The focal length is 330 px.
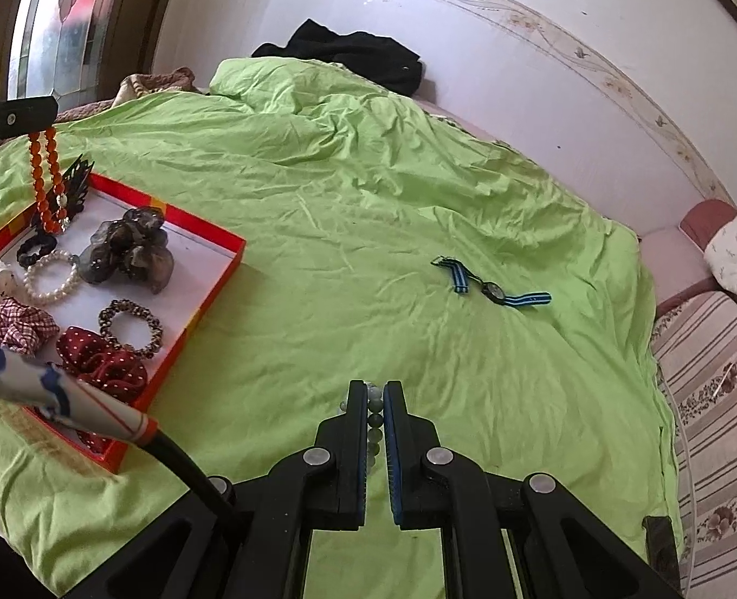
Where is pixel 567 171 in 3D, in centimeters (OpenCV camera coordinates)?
(55.1, -35.8, 75.3)

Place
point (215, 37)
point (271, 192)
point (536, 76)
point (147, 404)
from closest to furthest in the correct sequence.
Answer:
1. point (147, 404)
2. point (271, 192)
3. point (536, 76)
4. point (215, 37)

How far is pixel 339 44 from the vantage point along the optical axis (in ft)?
2.02

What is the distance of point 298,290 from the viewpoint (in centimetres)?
35.5

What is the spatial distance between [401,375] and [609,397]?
0.39 meters

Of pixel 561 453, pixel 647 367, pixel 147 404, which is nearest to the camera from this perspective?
pixel 147 404

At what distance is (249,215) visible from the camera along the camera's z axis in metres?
0.41

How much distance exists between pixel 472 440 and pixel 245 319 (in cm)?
25.5

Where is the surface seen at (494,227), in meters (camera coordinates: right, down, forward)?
(0.233, -0.133, 0.575)

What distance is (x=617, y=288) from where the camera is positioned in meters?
0.51

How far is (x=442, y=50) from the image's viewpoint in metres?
0.68

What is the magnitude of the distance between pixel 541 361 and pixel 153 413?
483mm

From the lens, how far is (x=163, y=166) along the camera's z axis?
0.39 metres

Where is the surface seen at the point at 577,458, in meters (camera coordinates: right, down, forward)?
(0.265, 0.201, 0.324)

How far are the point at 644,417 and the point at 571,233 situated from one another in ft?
1.26

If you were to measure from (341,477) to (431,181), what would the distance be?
0.56 metres

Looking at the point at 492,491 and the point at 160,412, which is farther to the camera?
the point at 160,412

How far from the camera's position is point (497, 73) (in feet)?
2.20

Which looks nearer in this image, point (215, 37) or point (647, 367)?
point (647, 367)

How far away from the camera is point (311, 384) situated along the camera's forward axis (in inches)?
11.12

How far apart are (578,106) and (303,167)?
731 mm

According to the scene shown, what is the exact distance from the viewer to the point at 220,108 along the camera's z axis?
0.53 metres

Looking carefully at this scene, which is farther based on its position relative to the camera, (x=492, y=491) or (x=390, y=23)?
(x=390, y=23)
